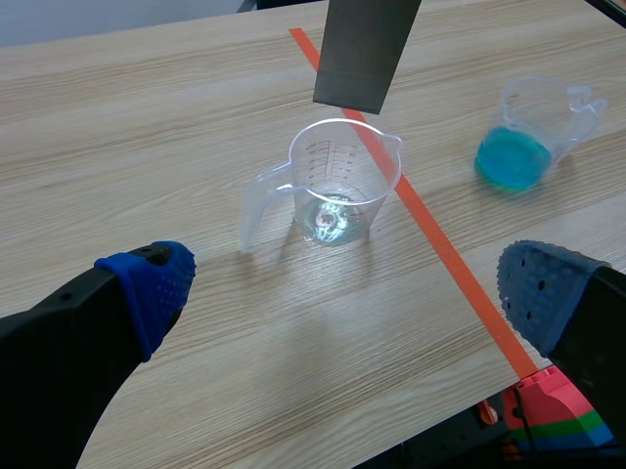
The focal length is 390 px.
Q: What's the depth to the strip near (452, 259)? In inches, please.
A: Close to 14.9 in.
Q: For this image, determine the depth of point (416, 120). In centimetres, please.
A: About 48.2 cm.
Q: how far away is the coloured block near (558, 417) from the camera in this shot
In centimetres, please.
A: I'd estimate 26.3 cm.
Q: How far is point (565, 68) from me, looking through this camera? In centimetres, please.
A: 56.0 cm, roughly.
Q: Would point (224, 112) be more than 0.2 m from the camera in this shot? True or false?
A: true
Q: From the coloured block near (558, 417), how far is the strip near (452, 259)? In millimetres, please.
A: About 160 mm.
